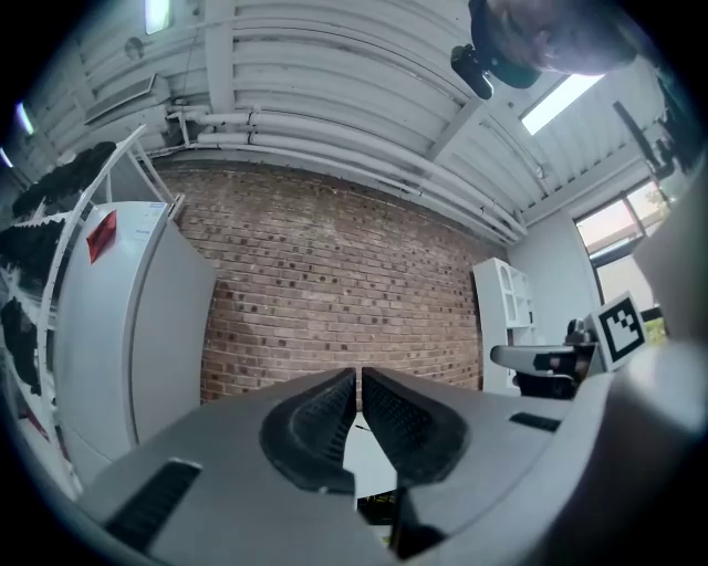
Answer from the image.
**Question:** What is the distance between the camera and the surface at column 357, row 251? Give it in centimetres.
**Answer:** About 120.3 centimetres

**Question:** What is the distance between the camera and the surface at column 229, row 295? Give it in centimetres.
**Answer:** About 84.1 centimetres

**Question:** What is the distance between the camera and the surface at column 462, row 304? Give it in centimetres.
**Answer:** About 141.4 centimetres

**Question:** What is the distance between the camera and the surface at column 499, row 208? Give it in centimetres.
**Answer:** About 147.5 centimetres

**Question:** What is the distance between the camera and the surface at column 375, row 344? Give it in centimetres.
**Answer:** About 104.1 centimetres

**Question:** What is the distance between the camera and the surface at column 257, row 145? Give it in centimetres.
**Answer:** About 97.0 centimetres

